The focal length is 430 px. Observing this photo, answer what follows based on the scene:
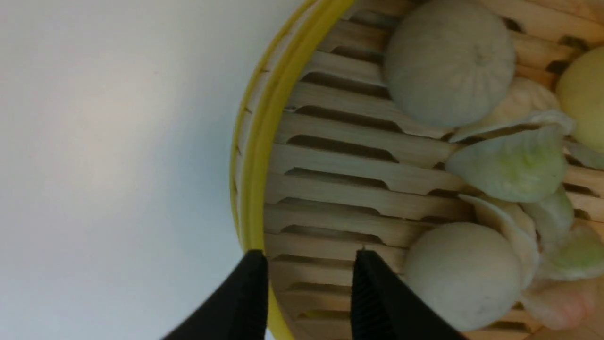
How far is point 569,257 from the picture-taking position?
222 millimetres

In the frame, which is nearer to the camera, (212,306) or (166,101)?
(212,306)

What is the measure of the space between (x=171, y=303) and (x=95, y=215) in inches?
2.30

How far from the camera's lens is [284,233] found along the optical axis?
0.662 feet

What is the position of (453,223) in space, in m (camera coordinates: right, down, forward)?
(0.071, 0.023, 0.203)

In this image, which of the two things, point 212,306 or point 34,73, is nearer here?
point 212,306

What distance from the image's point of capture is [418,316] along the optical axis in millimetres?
82

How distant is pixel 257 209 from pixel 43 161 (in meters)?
0.10

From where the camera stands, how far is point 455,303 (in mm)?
183

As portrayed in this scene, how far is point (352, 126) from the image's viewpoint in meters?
0.20

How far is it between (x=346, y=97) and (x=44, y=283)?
164mm

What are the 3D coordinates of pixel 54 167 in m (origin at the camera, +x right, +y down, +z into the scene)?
(-0.110, -0.004, 0.188)

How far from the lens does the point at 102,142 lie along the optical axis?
0.625 ft

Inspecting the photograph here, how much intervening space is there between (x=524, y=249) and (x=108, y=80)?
0.664 feet

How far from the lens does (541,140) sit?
0.19m

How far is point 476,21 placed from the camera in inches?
6.37

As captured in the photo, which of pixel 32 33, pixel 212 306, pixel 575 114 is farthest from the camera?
pixel 575 114

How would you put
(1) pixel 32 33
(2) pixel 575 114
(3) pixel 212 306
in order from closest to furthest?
(3) pixel 212 306 < (1) pixel 32 33 < (2) pixel 575 114

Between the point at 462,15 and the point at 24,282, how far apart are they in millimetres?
221

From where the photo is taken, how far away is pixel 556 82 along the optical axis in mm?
213

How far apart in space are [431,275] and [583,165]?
0.355 feet

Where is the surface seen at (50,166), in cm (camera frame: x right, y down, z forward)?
(-11.1, -0.4, 18.8)

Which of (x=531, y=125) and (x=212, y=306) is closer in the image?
(x=212, y=306)
